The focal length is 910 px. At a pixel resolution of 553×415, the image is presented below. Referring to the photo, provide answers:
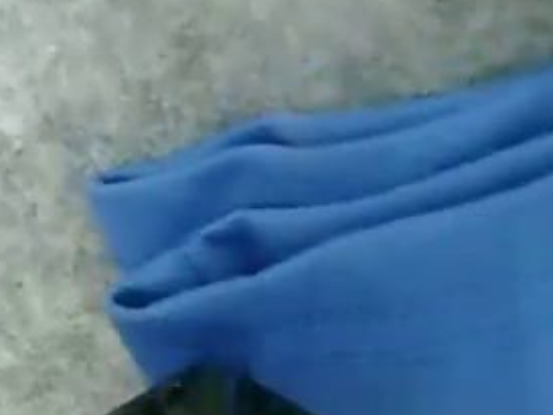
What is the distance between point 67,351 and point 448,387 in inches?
2.29

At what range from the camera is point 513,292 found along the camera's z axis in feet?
0.41

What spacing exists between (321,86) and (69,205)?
40mm

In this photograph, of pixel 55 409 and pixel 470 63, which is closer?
pixel 470 63

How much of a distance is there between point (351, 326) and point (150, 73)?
0.147 ft

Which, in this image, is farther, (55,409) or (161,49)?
(55,409)

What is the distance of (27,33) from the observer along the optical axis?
0.399 feet

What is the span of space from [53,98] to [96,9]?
1.4 centimetres

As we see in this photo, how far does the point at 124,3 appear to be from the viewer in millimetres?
120

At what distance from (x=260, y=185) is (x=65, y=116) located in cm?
2.8

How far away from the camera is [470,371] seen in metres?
0.13

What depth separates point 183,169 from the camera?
0.414ft

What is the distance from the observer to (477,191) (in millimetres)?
123

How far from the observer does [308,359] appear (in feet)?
0.43

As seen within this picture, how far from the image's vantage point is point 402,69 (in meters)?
0.12

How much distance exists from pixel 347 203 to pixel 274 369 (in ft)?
0.09

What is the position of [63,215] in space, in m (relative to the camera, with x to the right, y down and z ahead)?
(-0.031, 0.001, 0.132)

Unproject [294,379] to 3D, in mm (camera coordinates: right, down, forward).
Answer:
(3, 25, 132)

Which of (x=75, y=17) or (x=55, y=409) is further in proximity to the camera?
(x=55, y=409)

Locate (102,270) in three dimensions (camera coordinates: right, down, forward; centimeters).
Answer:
(-2.6, 0.9, 13.5)

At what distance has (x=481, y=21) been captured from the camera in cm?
11.9
